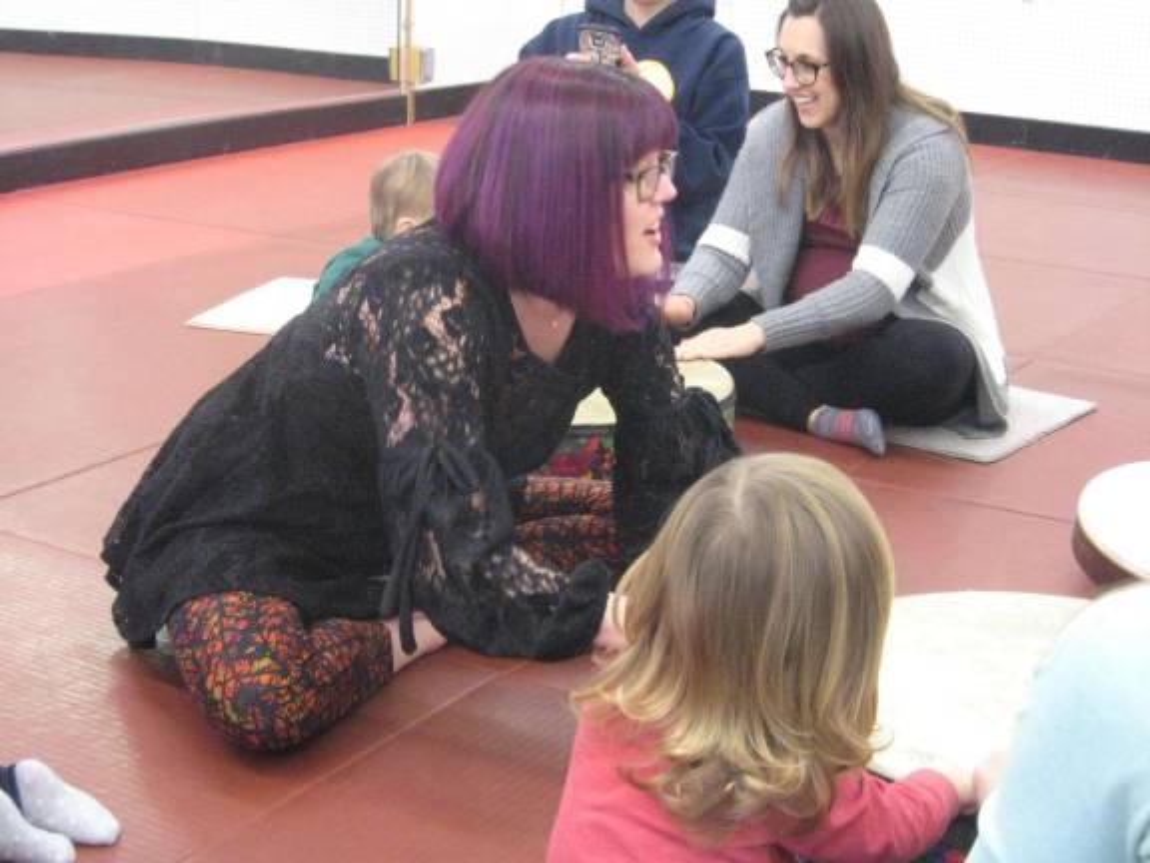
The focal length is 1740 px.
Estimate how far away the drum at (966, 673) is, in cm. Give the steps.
Edge pixels: (893, 602), (1089, 602)
Real size: about 20.6 cm
Size in pixels = 1089 - 893 = 196 px
Depth = focal length * real size / size in pixels = 1740 * 20.6 / 196 = 182.9 cm
